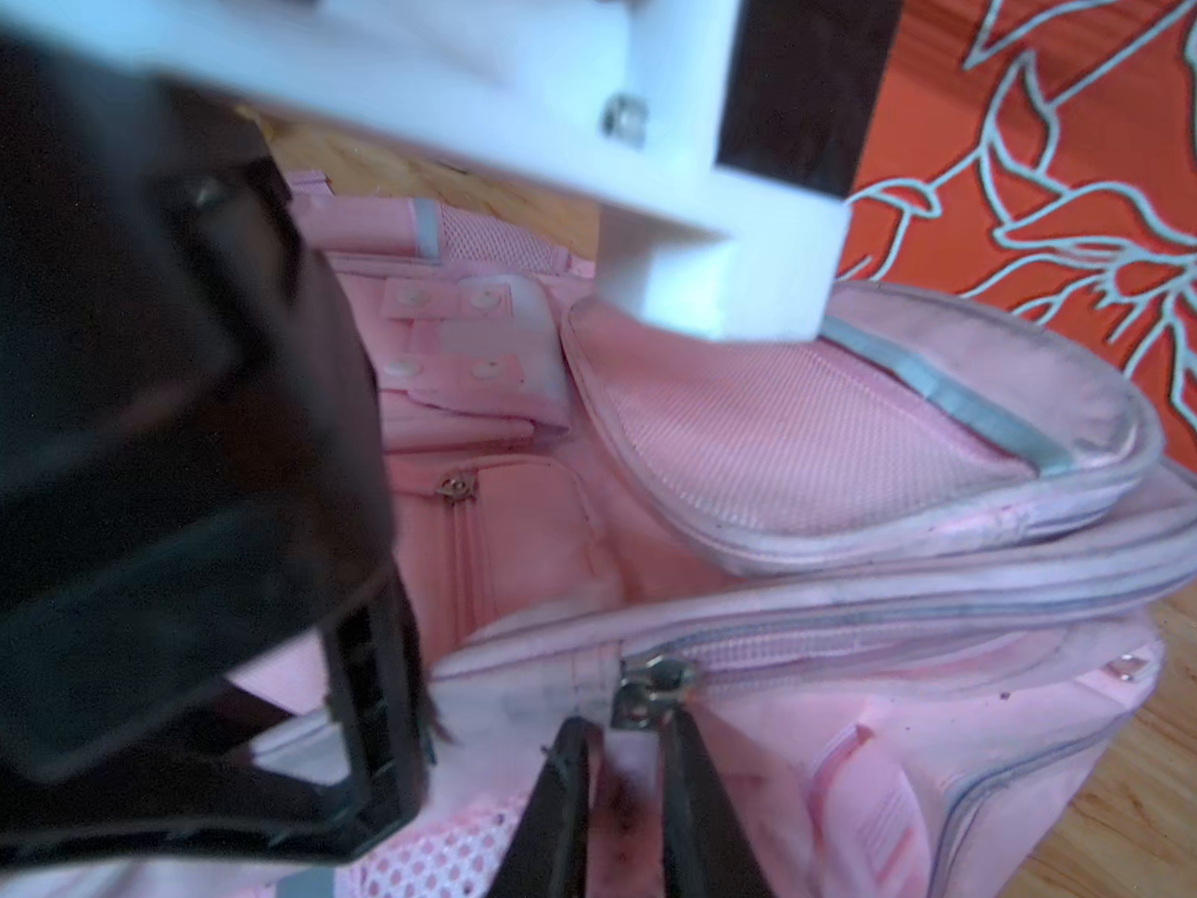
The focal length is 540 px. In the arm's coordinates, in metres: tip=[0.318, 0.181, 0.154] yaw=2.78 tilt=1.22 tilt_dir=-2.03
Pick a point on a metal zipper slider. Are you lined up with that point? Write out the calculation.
Metal zipper slider: at (650, 689)
Going straight down, the gripper lands at: (620, 739)
Gap right in the picture ≈ 0.003 m
Gap up in the picture ≈ 0.006 m
Picture right, in the arm's axes = (cos(yaw), sin(yaw)) = (cos(2.78), sin(2.78)) = (-0.935, 0.354)
Picture up, in the arm's axes = (-sin(yaw), cos(yaw)) = (-0.354, -0.935)
Move = gap right × picture right + gap up × picture up = 0.003 × (-0.935, 0.354) + 0.006 × (-0.354, -0.935) = (-0.005, -0.005) m
New position = tip + move = (0.318, 0.181) + (-0.005, -0.005) = (0.313, 0.176) m
Distance to move = √((-0.005)² + (-0.005)²) = 0.007 m
Lined up (within 0.02 m)? 0.007 < 0.02, so yes
